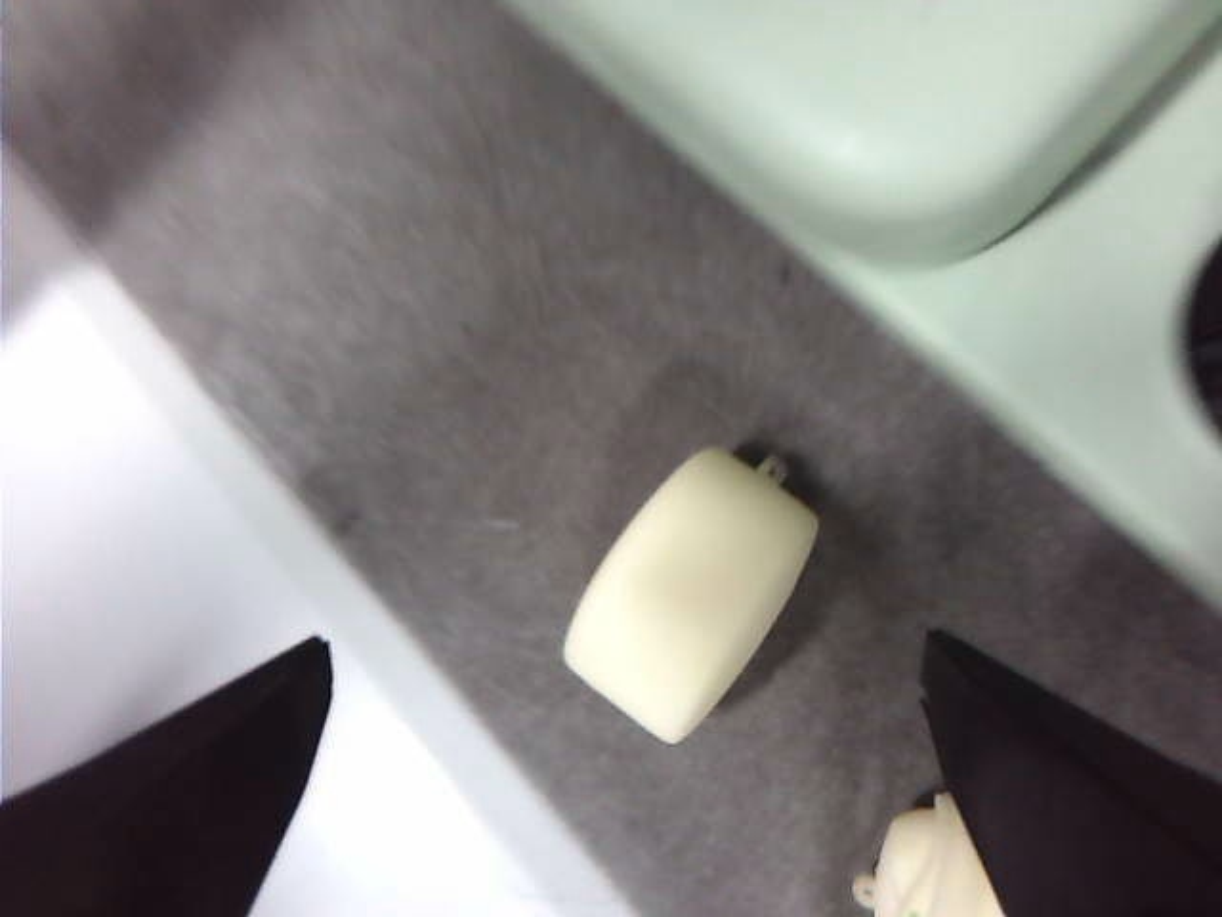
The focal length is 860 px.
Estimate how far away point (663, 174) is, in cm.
22.2
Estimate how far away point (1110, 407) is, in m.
0.140
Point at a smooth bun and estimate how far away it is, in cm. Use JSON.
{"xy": [694, 595], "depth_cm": 17.6}
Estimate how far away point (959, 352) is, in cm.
15.1
